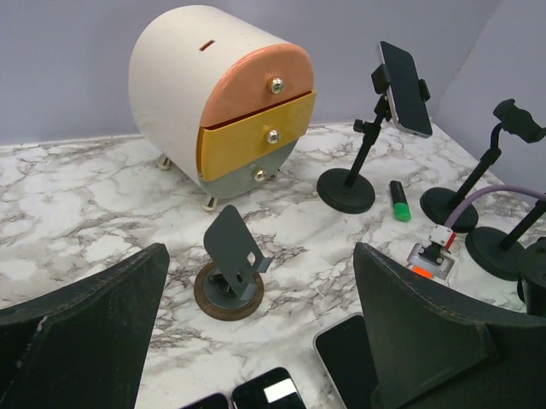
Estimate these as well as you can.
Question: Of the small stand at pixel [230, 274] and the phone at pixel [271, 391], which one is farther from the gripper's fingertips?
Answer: The phone.

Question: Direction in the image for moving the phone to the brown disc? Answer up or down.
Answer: Up.

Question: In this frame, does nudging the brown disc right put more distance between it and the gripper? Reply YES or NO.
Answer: NO.

